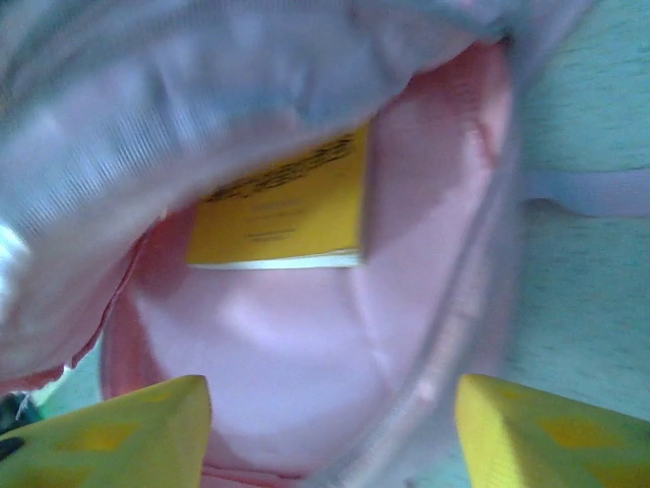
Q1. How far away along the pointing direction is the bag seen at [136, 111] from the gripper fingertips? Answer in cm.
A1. The approach depth from the fingertips to the bag seen at [136, 111] is about 7.7 centimeters.

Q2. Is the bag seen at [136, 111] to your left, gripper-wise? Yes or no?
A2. Yes

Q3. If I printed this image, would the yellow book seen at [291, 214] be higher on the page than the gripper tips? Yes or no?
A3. Yes.

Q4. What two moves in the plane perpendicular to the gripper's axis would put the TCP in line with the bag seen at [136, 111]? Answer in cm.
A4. In the end effector's frame, pointing the fingers straight at the bag seen at [136, 111] calls for a shift of 6.8 centimeters to the left and 5.4 centimeters up.

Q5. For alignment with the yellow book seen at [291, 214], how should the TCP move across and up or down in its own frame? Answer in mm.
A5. The sideways and vertical offset from the gripper's axis to the yellow book seen at [291, 214] is 24 millimeters to the left and 21 millimeters down.

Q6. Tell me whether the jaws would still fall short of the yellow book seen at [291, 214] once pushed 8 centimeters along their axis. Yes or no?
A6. Yes

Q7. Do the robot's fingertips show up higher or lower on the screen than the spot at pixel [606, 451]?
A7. In the 2D image, the robot's fingertips appear higher than the spot at pixel [606, 451].

